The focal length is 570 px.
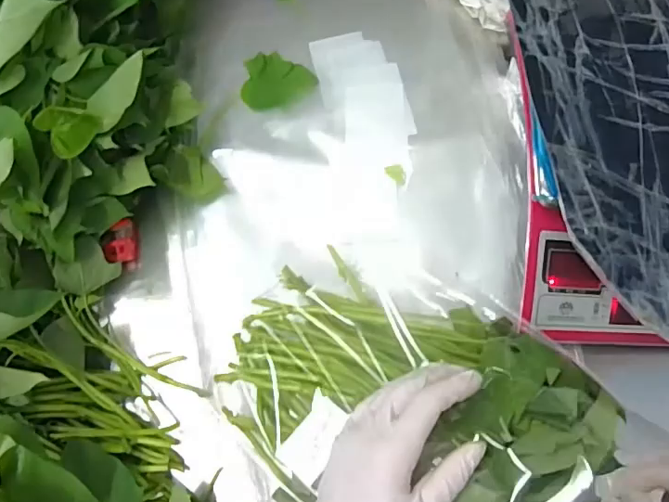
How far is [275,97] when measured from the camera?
531mm

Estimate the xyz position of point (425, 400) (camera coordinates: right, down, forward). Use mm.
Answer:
(52, 86, 317)

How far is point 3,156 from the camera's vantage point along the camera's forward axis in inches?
13.69

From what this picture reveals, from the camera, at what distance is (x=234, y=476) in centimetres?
43.8

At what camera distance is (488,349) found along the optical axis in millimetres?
370

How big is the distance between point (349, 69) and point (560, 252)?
0.271 m

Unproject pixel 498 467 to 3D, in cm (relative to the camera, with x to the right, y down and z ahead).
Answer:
(9.6, 12.7, 30.8)

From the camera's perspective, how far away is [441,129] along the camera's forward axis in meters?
0.498

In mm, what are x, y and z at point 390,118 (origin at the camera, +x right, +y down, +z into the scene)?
(49, -121, 508)

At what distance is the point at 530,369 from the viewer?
1.123 feet

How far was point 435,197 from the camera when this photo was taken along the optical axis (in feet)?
1.546

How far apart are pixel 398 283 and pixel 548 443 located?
7.29 inches

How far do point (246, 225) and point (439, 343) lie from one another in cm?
19.3

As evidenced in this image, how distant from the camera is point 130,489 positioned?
1.268 feet

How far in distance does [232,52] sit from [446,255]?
30.5 centimetres

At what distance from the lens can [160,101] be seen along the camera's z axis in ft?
1.612

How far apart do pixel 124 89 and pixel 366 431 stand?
313mm

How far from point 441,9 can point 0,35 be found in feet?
1.389
